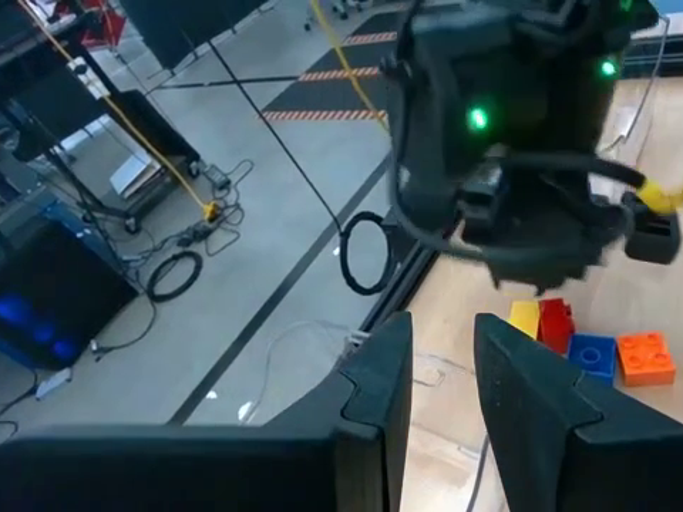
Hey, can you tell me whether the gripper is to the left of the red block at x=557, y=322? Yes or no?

Yes

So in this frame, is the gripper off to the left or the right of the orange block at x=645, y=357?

Left

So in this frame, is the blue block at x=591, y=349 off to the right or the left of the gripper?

Right

